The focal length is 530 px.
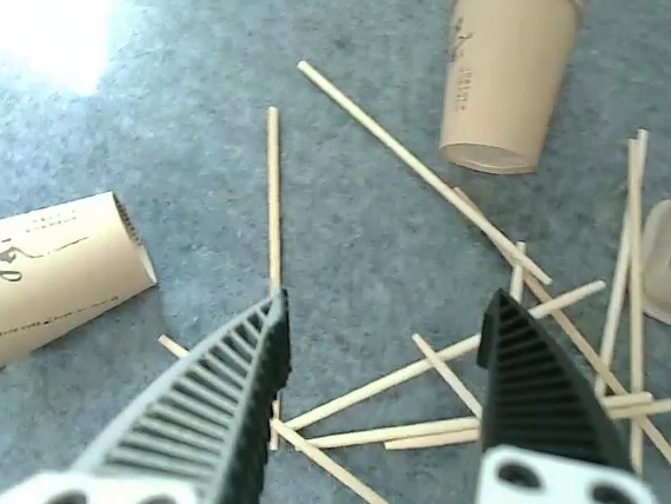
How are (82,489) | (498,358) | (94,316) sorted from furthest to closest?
1. (94,316)
2. (498,358)
3. (82,489)

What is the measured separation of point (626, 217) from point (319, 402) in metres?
0.20

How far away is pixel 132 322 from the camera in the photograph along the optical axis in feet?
0.91

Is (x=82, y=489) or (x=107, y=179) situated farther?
(x=107, y=179)

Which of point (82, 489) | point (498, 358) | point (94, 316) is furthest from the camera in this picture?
point (94, 316)

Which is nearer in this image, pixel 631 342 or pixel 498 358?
pixel 498 358

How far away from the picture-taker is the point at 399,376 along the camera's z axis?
279 mm

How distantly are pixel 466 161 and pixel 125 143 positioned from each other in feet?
0.60

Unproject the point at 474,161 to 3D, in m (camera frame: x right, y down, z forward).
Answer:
(0.072, -0.047, 0.277)

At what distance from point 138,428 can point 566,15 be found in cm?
25.2

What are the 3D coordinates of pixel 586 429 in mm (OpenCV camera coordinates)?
(41, 29, 89)

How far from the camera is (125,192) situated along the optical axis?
287 millimetres

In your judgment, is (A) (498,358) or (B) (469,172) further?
(B) (469,172)

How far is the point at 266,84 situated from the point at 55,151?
119 mm

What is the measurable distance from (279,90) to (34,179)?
14.0cm

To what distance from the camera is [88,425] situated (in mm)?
273

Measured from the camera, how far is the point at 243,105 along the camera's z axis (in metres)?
0.29

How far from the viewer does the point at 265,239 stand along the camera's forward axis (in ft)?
0.93

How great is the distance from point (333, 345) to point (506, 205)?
12.1 centimetres

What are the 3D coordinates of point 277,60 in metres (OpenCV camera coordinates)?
(-0.033, -0.107, 0.298)

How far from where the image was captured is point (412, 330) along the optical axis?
0.923 ft

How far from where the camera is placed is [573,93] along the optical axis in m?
0.30

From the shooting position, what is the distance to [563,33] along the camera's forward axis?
249 millimetres
